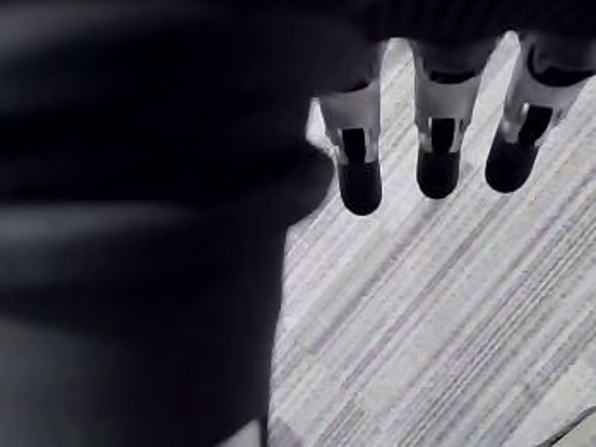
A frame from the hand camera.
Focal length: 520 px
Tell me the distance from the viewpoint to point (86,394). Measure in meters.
roughly 0.063 meters
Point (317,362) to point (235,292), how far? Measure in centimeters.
roughly 62.3 centimeters
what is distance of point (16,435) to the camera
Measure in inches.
roughly 2.5 inches
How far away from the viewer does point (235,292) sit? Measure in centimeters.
roughly 6.6 centimeters
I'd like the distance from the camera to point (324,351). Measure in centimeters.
roughly 66.4 centimeters
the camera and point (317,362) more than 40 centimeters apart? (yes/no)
yes
